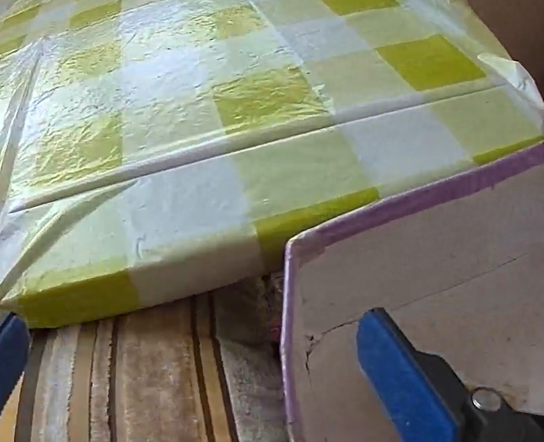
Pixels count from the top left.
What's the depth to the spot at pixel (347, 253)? 19 cm
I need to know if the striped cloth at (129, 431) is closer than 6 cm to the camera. no
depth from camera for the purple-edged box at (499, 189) 20 cm
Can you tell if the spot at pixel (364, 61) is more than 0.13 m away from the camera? yes
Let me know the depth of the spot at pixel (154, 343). 17 cm
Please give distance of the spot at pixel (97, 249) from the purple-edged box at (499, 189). 20 cm
